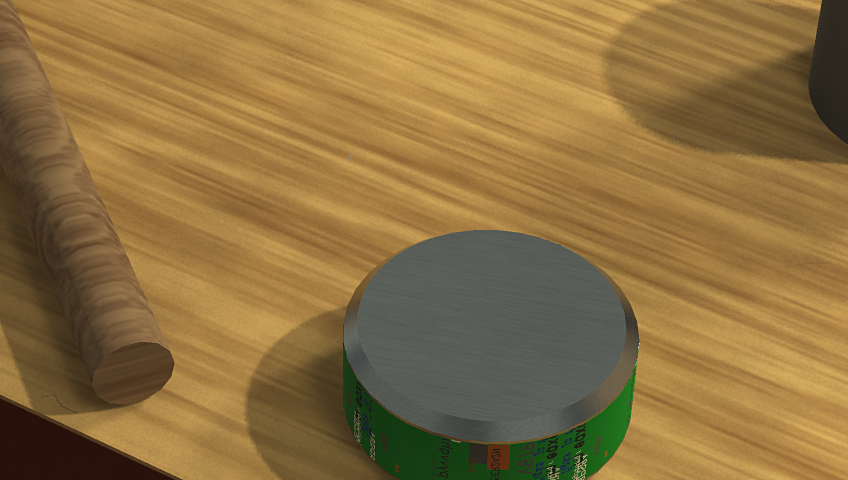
Q: Range to the point at (x=497, y=347)? In centimetres, please.
A: 68.6
Q: Which has the lower depth value, the can @ (x=489, y=360) or the point at (x=106, y=113)?
A: can @ (x=489, y=360)
Q: How far away from the viewer does the point at (x=786, y=76) sit? In centimetres, please.
A: 83.2
Q: The point at (x=592, y=355) or the point at (x=6, y=454): which one is nearer the camera?
A: point at (x=592, y=355)
Q: I'd like to know the distance between the point at (x=6, y=454) and the can @ (x=489, y=360). In centimetres, please.
A: 95.1
Q: Quick check: how far is the point at (x=786, y=76) from the point at (x=497, y=347)? In centimetres, please.
A: 19.9
Q: the depth at the point at (x=452, y=351)? In centimetres, please.
A: 68.5
